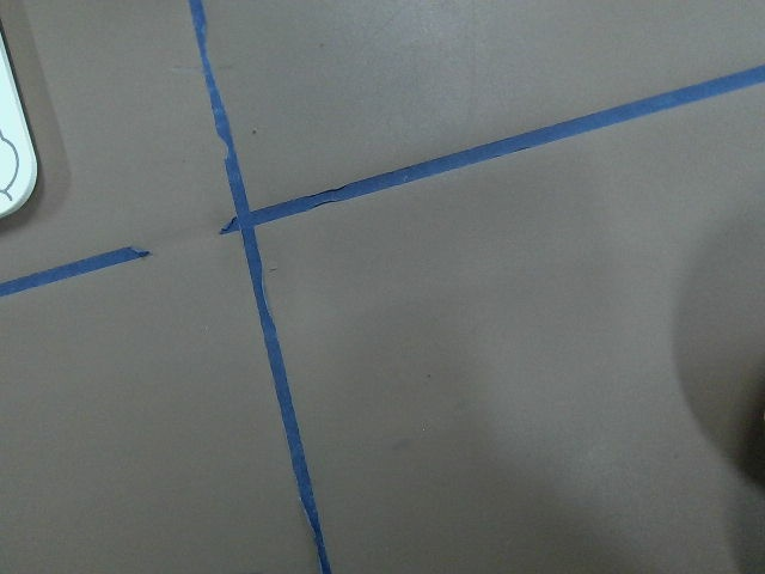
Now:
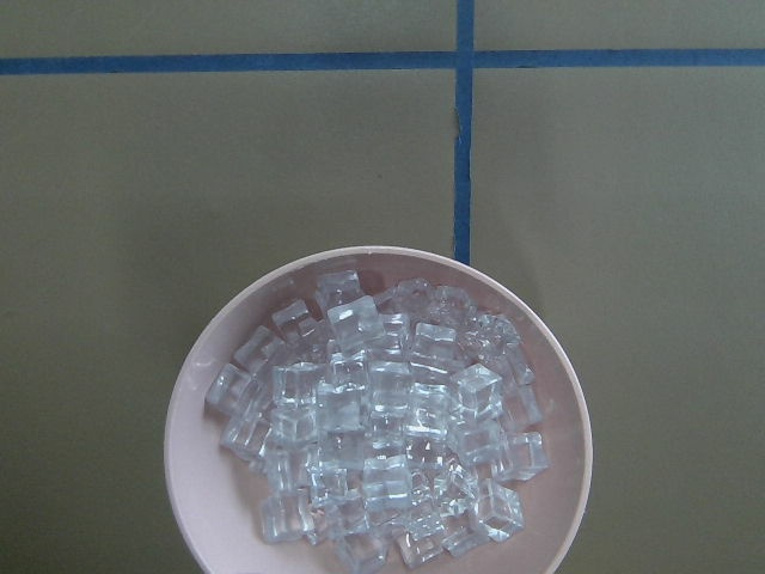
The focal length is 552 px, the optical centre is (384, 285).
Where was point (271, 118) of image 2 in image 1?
[686, 150]
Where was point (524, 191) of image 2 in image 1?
out of view
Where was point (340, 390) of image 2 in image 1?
out of view
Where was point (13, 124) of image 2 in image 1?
[430, 222]
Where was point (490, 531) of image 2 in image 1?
out of view
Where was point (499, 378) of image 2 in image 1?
out of view
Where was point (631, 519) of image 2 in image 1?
out of view
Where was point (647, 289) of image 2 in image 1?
out of view
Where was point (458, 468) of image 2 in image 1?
out of view
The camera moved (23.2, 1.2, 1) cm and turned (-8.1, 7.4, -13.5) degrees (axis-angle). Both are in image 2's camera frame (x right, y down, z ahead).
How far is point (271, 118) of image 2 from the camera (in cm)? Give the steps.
In image 1: (686, 150)
Lens distortion: small
With the camera's turn undone = (686, 150) rotated by (8.1, -7.4, 13.5) degrees = (639, 142)
Shift in x = 639 - 271 = 368 px
Pixels from centre = 639 - 384 = 255 px
Depth = (focal length * move right - pixels from centre * move ahead) / shift = (552 * 23.2 - 255 * 1) / 368 = (12806.4 - 255) / 368 = 12551.4 / 368 = 34.1 cm
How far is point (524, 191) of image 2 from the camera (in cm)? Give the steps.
In image 1: out of view, so can't triangulate
Depth: about 34.2 cm
